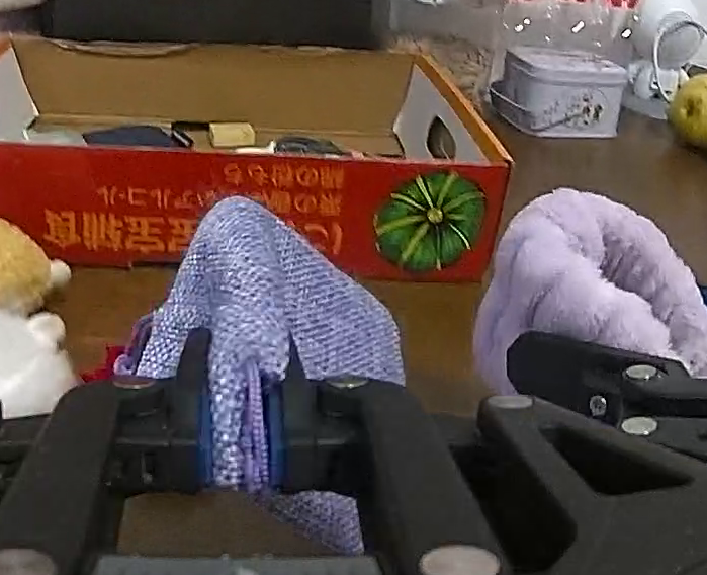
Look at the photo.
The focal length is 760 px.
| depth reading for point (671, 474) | 8.1 centimetres. |
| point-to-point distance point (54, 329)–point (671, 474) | 23.2 centimetres. |
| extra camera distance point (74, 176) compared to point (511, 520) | 26.1 centimetres. |
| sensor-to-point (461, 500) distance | 7.7 centimetres. |
